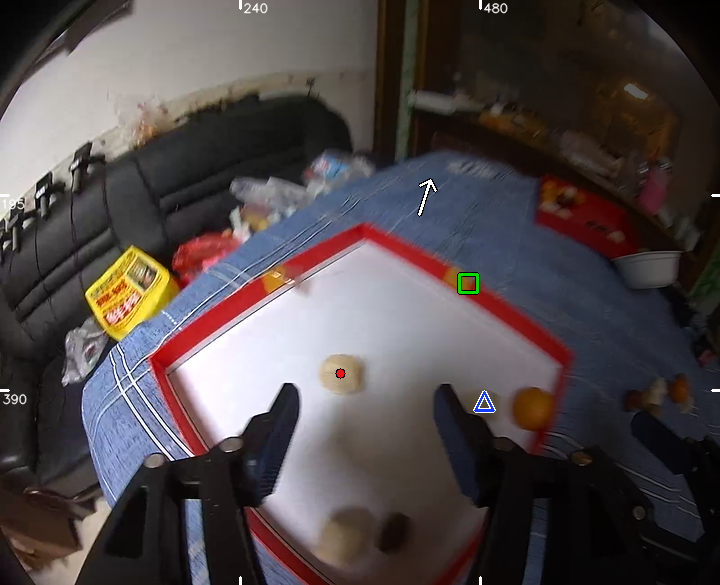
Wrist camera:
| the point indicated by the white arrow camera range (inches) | 17.8 |
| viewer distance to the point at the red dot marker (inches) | 7.3 |
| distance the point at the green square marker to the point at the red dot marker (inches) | 5.9 |
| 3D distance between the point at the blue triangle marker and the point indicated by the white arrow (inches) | 16.6 |
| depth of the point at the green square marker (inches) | 9.8 |
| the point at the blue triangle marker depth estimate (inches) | 6.7 |
